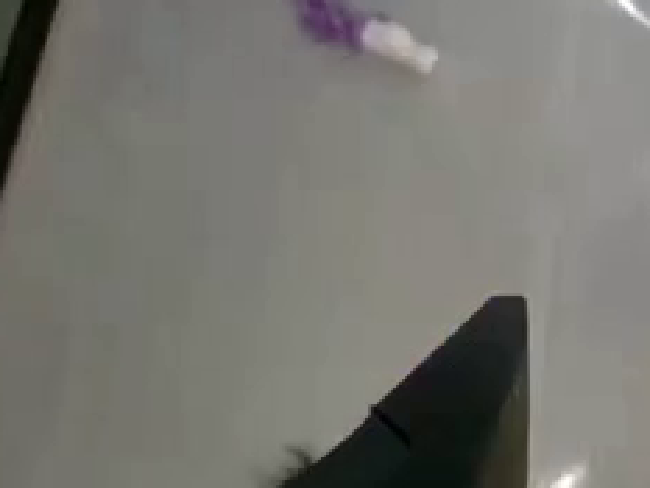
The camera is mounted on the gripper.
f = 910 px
Compute the depth of the point at (x=347, y=369) in camera coordinates. Answer in inches. No need to be exact.
15 in
Camera distance of the point at (x=171, y=436) in inches? No need to be exact.
15 in
I need to know: is the point at (x=311, y=433) over 8 in from the camera? (Y/N)
Y
is the point at (x=297, y=355) further away than 40 in from cam
(Y/N)
N
Work out how far the point at (x=330, y=216) is from the camera's viewpoint. Answer in inches. No need to be exact.
16 in
